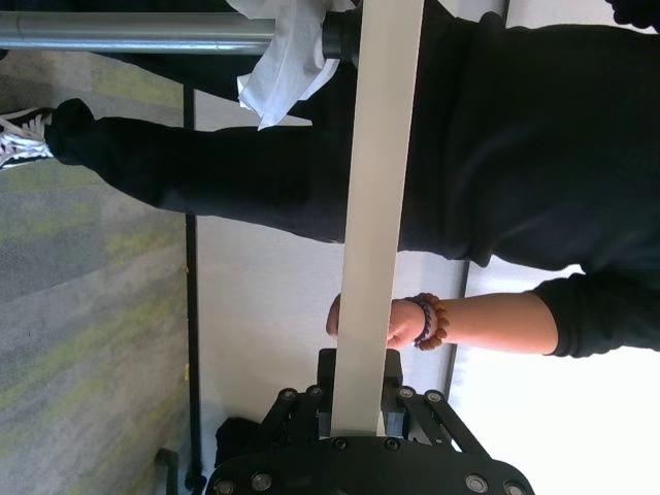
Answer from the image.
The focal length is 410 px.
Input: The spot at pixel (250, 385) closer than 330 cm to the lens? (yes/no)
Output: yes
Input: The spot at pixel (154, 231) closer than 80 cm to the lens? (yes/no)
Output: no
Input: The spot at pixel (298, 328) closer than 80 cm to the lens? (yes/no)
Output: no
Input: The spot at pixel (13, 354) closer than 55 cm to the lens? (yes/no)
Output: no
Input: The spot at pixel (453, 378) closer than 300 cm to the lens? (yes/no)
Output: yes
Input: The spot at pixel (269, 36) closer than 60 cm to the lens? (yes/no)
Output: yes
